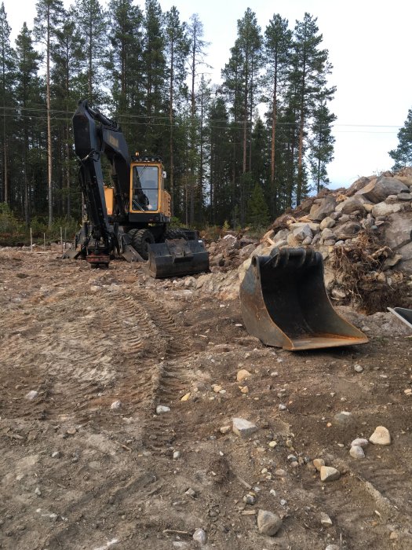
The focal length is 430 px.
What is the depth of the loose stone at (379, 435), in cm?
271.3
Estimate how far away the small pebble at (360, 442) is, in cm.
267.4
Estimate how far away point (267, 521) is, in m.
1.994
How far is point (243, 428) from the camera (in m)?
2.816
